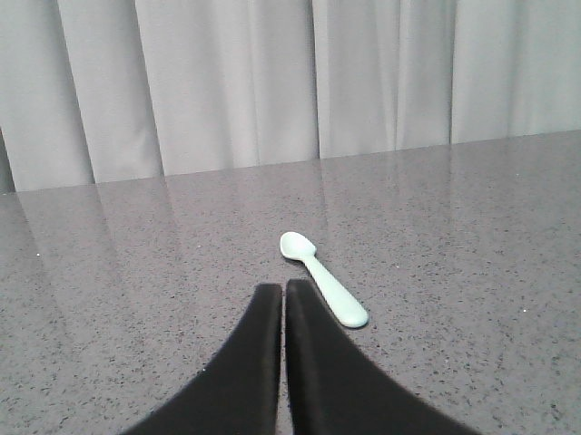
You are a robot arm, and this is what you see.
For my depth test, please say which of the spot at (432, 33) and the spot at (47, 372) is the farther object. spot at (432, 33)
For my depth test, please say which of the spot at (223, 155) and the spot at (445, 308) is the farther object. spot at (223, 155)
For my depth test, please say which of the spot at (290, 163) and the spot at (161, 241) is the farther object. spot at (290, 163)
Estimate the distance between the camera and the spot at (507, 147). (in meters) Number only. 0.729
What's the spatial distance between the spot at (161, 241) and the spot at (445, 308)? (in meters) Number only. 0.313
